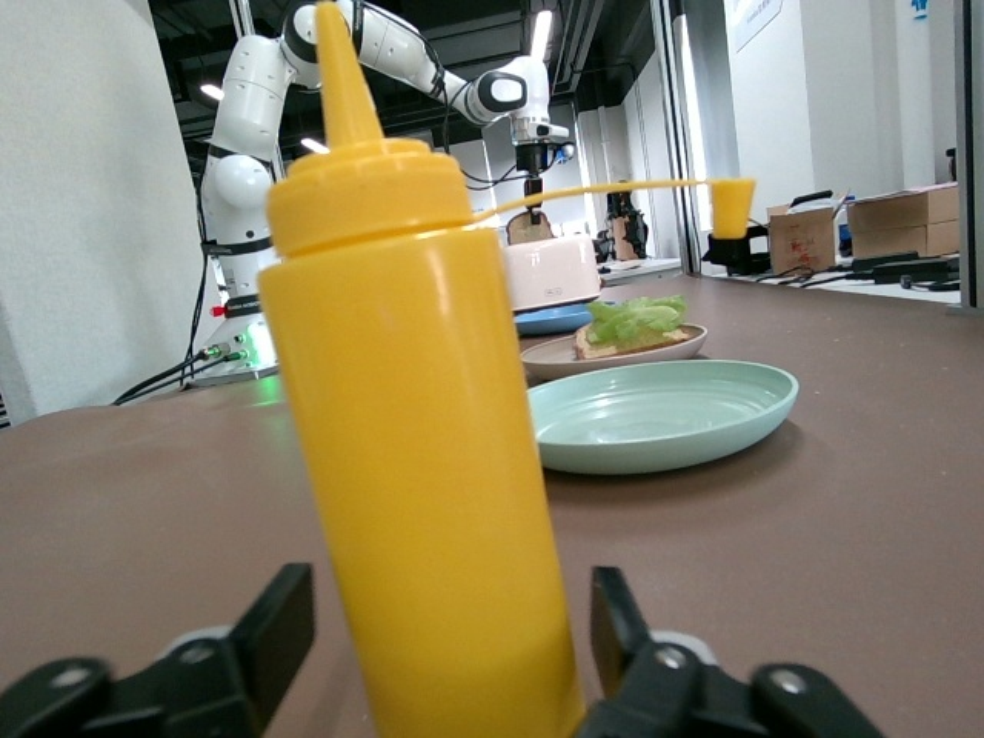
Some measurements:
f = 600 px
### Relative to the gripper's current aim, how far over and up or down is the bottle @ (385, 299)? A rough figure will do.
7 mm to the left and 79 mm up in the gripper's own frame.

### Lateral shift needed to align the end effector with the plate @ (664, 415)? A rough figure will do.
130 mm to the right.

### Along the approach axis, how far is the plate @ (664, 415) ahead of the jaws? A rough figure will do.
About 247 mm.

